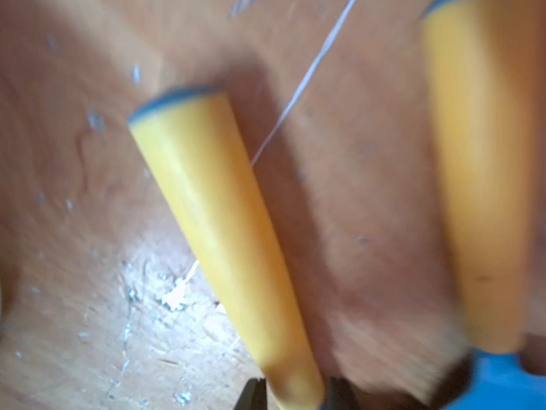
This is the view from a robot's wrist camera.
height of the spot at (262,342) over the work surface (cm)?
2.0 centimetres
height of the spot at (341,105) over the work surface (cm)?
0.0 centimetres
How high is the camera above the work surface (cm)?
10.0 centimetres
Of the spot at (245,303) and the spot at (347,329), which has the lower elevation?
the spot at (347,329)
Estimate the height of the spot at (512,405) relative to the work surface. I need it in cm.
1.5 centimetres
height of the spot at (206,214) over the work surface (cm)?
2.3 centimetres
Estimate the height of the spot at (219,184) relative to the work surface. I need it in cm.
2.2 centimetres
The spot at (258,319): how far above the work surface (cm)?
2.1 centimetres
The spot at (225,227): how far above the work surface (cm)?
2.3 centimetres
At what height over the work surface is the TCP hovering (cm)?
2.5 centimetres
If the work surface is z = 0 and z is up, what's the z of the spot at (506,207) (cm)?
2.2 centimetres
